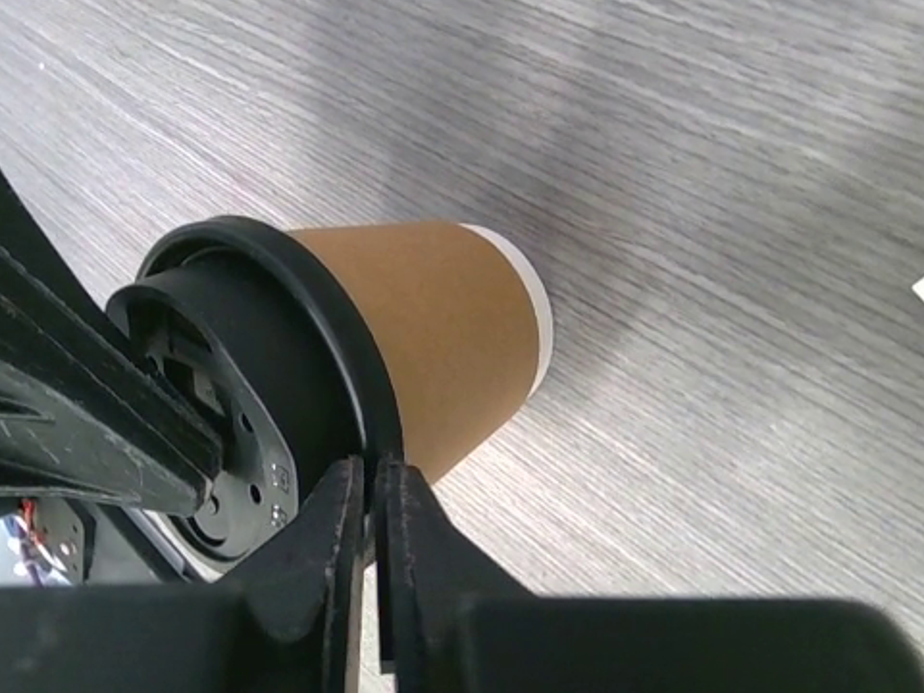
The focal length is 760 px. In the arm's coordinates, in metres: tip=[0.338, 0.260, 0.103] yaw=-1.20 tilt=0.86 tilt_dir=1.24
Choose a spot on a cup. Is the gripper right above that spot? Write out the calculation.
Cup: pixel (451, 299)
Where the gripper would land: (456, 441)
Offset right in the image ≈ -0.014 m
Offset up in the image ≈ 0.027 m
Image right, in the arm's axes = (cos(yaw), sin(yaw)) = (cos(-1.20), sin(-1.20)) = (0.362, -0.932)
Image up, in the arm's axes = (-sin(yaw), cos(yaw)) = (0.932, 0.362)
Move = offset right × image right + offset up × image up = -0.014 × (0.362, -0.932) + 0.027 × (0.932, 0.362) = (0.020, 0.023) m
New position = tip + move = (0.338, 0.260) + (0.020, 0.023) = (0.358, 0.283) m
Length of the move = √(0.020² + 0.023²) = 0.030 m
Lined up (within 0.02 m)? 0.030 ≥ 0.02, so no
